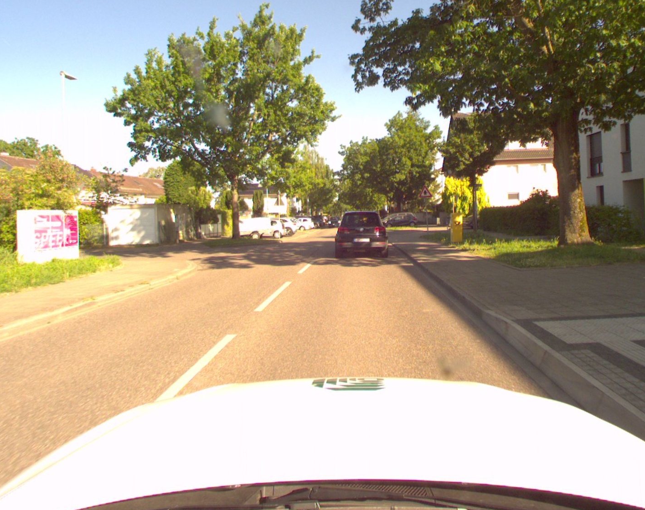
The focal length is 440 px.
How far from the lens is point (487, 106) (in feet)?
45.1

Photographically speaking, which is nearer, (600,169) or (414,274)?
(414,274)

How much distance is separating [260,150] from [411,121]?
37.1 m

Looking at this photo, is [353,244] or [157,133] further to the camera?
[157,133]

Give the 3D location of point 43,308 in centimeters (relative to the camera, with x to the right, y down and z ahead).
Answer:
(-451, 82, 754)

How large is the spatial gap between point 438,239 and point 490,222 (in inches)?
359

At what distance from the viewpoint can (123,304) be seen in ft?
26.9

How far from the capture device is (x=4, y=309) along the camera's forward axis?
24.8 feet

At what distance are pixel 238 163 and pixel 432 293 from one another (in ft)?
62.1

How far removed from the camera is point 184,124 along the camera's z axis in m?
24.3

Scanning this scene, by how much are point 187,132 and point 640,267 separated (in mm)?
21404

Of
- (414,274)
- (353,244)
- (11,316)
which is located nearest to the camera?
(11,316)

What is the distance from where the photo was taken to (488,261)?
11880 millimetres

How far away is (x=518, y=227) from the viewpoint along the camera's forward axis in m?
23.5

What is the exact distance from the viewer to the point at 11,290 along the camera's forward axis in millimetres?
9451

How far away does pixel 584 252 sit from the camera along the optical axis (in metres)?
10.8

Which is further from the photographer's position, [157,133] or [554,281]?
[157,133]

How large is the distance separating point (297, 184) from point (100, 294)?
40.5 meters

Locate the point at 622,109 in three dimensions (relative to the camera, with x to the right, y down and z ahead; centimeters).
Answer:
(898, -426, 1243)

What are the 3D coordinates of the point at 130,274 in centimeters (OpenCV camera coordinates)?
(-501, 46, 1194)

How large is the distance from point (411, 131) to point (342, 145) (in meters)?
9.24

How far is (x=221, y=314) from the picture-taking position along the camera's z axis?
6907 millimetres

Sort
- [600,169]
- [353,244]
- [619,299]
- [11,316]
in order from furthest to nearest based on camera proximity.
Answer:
[600,169] > [353,244] > [11,316] > [619,299]
